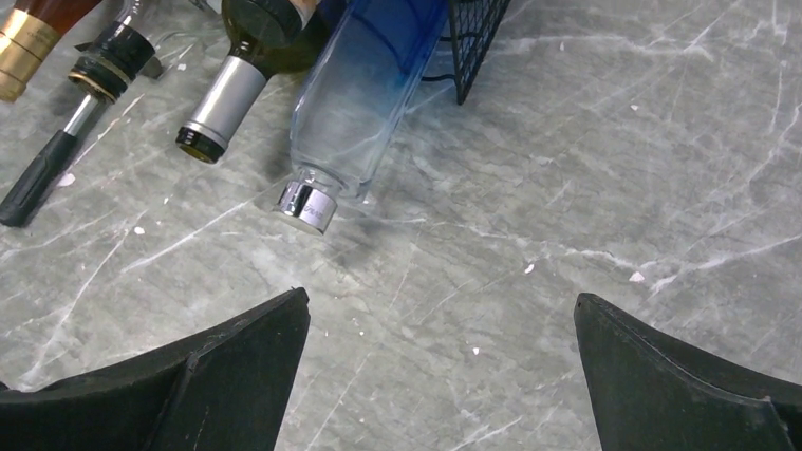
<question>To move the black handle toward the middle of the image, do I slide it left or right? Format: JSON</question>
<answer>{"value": "right"}</answer>
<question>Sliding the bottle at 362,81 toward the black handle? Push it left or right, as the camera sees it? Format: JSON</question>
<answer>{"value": "left"}</answer>
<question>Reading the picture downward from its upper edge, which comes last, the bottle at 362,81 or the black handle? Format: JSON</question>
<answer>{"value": "the black handle"}</answer>
